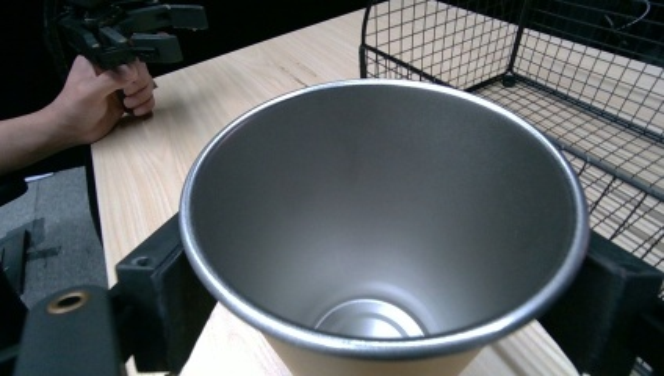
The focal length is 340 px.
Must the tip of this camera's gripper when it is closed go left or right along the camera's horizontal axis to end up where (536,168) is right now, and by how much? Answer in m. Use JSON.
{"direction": "right", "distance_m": 0.037}

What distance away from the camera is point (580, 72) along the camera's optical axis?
391 millimetres

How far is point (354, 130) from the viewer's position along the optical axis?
0.103 metres

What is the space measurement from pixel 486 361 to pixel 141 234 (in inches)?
10.94

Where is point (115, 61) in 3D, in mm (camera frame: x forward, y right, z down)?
(317, -203, -118)

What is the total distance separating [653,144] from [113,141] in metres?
0.553

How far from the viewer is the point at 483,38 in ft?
1.591

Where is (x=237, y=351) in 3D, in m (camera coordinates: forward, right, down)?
(0.215, -0.060, 0.104)

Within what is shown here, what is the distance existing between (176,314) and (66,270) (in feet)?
4.521

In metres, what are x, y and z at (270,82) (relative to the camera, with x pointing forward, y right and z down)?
(0.465, -0.084, -0.144)

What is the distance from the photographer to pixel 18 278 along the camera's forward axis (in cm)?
107.6

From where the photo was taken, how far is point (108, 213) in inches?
12.38

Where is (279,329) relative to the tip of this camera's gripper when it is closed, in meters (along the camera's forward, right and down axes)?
(-0.063, -0.016, 0.014)

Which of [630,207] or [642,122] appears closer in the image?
[630,207]

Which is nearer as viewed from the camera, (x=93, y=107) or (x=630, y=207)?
(x=630, y=207)

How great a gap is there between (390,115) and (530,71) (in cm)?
40.2

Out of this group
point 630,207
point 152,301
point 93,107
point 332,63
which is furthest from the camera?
point 332,63

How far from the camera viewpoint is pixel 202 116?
0.420m

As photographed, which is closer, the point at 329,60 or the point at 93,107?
the point at 93,107

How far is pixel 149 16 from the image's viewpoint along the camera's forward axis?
1.229 ft

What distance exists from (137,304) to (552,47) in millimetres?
541

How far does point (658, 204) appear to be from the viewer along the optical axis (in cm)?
25.3

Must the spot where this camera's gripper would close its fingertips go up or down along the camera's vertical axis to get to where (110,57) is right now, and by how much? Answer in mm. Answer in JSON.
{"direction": "up", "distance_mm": 126}

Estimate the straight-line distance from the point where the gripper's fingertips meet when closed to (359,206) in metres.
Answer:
0.008

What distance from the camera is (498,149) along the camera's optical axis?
0.085 m

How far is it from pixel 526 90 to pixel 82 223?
1.471 m

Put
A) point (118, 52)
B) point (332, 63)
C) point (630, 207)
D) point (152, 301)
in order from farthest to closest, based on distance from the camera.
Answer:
1. point (332, 63)
2. point (118, 52)
3. point (630, 207)
4. point (152, 301)
